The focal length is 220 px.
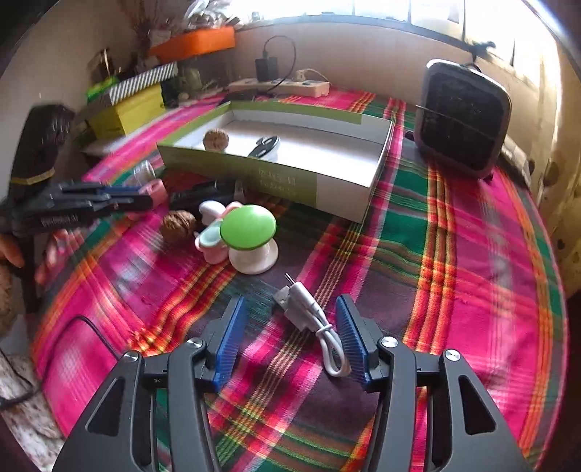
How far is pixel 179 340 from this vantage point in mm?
114

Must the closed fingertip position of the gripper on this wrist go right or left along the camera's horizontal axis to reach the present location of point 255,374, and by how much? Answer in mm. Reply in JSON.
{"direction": "left", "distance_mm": 19}

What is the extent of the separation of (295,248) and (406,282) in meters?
0.08

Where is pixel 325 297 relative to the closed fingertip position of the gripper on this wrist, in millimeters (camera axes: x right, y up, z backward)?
(20, 4, 0)

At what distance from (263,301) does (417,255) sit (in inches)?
4.41

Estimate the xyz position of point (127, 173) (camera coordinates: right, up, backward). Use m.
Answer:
(-0.238, 0.104, -0.255)

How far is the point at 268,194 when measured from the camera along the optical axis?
0.622 feet

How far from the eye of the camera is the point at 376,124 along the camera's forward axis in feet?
0.73

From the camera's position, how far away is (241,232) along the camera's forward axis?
12.5 centimetres

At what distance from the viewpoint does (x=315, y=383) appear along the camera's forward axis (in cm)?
9.7

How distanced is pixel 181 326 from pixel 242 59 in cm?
74.8

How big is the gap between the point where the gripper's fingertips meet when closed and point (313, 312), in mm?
22

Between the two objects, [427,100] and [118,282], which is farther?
[427,100]

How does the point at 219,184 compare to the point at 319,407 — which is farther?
the point at 219,184

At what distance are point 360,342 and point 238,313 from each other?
0.184 feet

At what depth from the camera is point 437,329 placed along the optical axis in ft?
0.35

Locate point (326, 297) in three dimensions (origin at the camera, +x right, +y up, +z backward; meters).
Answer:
(0.023, -0.032, -0.130)

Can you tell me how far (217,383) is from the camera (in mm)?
62

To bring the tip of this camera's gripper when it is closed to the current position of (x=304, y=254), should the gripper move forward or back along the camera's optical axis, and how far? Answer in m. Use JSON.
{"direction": "forward", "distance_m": 0.021}

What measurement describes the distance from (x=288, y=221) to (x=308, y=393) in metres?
0.12

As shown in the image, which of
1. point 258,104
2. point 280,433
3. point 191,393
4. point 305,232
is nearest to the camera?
point 191,393

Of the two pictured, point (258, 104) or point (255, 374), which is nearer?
point (255, 374)

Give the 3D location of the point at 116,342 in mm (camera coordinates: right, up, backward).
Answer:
(-121, -69, -110)

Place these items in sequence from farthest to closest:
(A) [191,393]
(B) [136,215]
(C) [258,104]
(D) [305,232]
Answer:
(C) [258,104], (B) [136,215], (D) [305,232], (A) [191,393]

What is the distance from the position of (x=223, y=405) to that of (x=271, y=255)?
9.9 centimetres

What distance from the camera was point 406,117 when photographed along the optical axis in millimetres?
329

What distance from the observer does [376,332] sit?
8.1 cm
